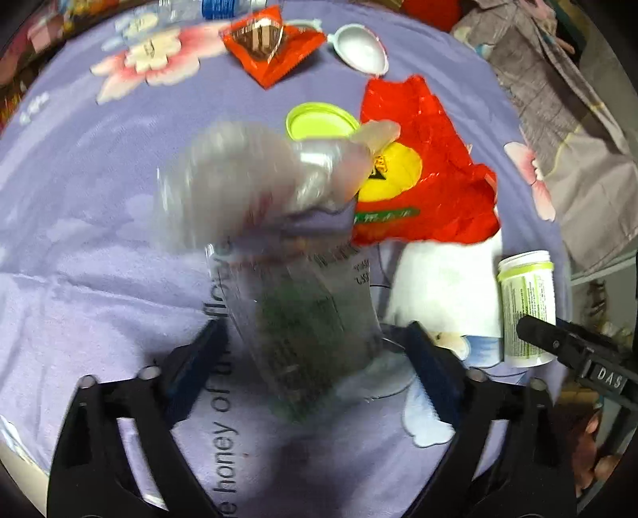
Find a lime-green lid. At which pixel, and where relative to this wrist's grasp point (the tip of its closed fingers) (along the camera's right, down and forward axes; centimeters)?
(320, 126), offset (0.6, -13.2, 3.1)

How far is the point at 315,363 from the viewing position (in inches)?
4.72

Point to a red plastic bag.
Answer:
(426, 176)

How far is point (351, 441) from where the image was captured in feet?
0.365

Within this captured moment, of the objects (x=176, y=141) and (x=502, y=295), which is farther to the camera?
(x=502, y=295)

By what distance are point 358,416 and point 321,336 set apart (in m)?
0.054

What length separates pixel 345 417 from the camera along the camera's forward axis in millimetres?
115

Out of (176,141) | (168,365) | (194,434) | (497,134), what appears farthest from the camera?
(497,134)

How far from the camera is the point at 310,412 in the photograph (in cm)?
11.2

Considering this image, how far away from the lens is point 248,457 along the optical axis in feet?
0.315

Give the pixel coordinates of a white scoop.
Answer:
[360,48]

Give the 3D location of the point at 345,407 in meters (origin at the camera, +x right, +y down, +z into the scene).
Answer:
(0.018, 0.083, 0.117)

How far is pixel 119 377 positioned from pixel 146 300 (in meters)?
0.049

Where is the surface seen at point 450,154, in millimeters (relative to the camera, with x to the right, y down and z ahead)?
(87, -66, 127)

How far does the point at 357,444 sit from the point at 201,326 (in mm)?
111

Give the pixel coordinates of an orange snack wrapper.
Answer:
[270,41]

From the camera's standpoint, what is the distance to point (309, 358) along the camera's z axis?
0.120 metres

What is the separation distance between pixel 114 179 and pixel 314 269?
0.480 feet

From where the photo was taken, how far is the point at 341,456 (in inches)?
4.22

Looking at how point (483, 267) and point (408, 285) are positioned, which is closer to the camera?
point (408, 285)

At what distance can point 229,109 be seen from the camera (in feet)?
0.502
